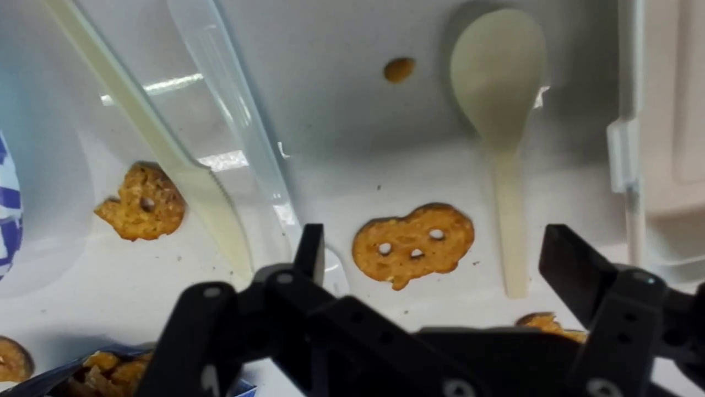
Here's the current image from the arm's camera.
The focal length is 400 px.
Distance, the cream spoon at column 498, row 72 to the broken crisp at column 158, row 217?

16.4 cm.

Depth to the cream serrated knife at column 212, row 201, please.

18.9 cm.

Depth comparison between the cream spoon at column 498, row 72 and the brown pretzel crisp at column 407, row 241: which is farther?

The brown pretzel crisp.

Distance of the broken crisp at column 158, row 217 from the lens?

18.8 cm.

